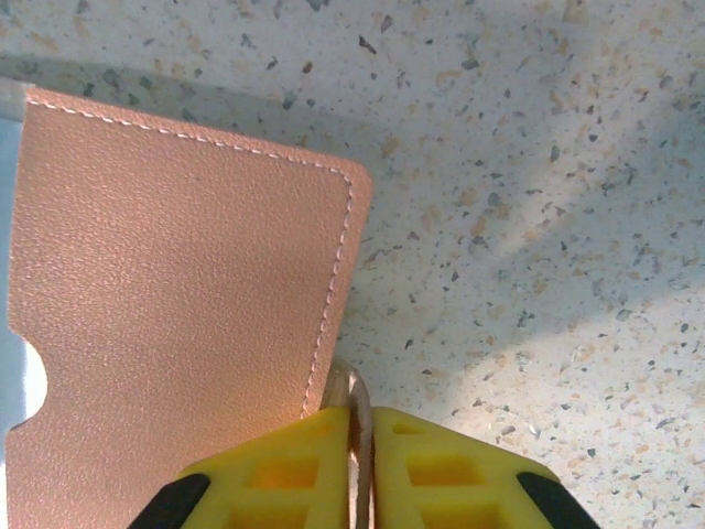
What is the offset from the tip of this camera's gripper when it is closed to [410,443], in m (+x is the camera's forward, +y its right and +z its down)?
(-0.021, 0.008, -0.005)

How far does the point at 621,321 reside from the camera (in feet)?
0.345

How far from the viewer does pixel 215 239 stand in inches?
3.04

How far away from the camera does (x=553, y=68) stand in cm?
8.7

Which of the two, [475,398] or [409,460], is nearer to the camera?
[409,460]

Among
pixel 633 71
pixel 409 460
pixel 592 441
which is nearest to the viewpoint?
pixel 409 460

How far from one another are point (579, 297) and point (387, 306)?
47 mm

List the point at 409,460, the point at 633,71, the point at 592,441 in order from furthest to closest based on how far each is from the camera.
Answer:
the point at 592,441 > the point at 633,71 > the point at 409,460

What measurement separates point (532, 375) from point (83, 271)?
0.331ft

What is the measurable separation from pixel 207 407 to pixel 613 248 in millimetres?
96

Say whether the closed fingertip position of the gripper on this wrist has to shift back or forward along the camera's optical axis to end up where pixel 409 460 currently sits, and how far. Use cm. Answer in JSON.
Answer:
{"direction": "back", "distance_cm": 2.5}

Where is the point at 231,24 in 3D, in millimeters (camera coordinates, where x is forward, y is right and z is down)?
(79, -23, -45)

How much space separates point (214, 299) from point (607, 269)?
0.088 m

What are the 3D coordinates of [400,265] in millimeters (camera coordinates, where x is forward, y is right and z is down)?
(95, 10, -1)

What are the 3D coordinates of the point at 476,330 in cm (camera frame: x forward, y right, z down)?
(10.2, 2.9, 1.4)

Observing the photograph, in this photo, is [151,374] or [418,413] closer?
[151,374]

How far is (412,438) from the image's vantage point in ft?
0.244

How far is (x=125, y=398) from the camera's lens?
8.4 cm

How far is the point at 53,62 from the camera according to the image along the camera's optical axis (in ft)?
0.255

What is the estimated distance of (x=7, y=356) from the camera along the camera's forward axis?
79mm

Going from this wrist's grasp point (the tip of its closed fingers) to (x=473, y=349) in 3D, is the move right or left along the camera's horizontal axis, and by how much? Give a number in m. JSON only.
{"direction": "right", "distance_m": 0.027}

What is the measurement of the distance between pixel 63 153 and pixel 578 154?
9.9 cm

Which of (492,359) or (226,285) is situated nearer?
(226,285)

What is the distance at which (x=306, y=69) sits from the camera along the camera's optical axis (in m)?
0.082

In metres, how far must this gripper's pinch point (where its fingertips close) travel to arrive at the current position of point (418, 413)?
0.020

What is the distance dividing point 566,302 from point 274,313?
69mm

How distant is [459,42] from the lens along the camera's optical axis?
0.084 m
